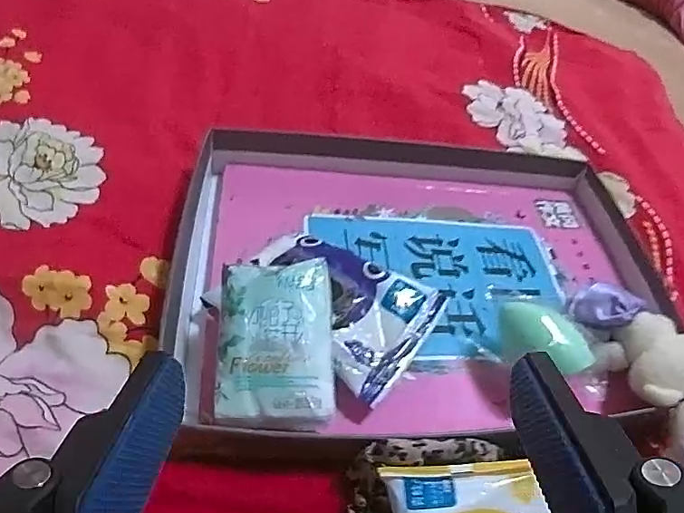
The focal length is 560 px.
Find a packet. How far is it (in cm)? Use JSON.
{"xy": [273, 358], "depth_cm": 23.8}
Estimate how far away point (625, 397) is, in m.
0.28
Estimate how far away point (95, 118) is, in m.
0.39
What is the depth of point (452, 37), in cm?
59.1
